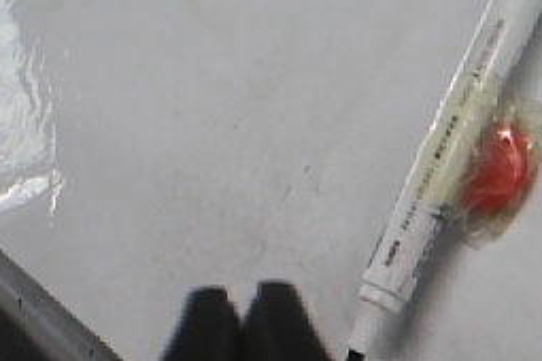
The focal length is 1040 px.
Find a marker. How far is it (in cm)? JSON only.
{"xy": [443, 160], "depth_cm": 30.9}
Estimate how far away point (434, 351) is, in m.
0.307
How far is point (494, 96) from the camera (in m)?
0.312
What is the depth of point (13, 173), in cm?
52.4
